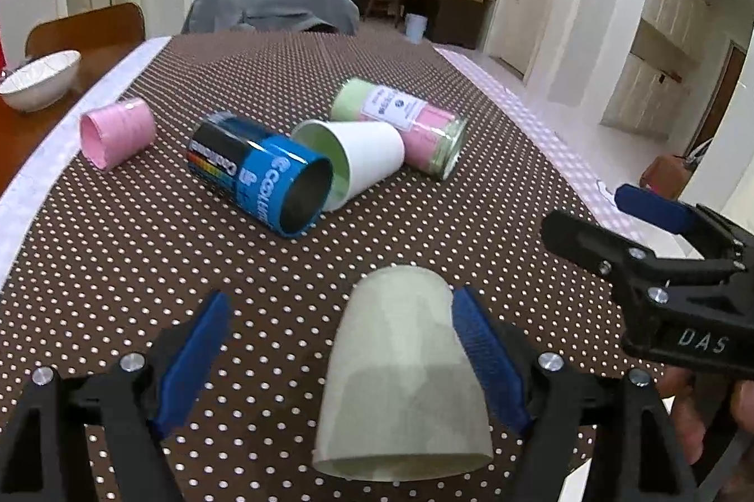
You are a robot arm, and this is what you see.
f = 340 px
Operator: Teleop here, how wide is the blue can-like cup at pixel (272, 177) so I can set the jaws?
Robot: 6 centimetres
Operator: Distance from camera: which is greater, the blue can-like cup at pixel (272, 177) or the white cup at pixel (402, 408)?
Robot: The blue can-like cup
